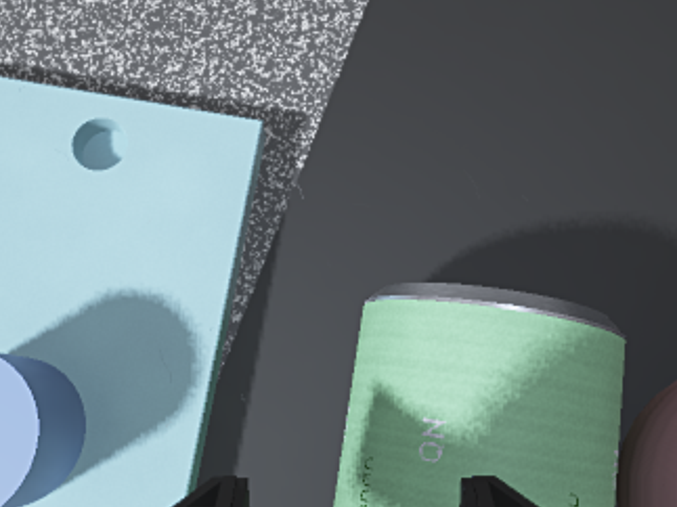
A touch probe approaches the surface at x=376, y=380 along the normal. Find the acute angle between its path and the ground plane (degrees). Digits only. 29
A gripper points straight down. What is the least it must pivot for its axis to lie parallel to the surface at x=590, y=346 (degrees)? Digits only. 58
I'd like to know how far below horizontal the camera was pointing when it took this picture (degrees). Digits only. 79
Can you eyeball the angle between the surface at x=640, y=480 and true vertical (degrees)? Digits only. 11
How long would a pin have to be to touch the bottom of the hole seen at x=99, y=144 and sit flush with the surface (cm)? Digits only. 1
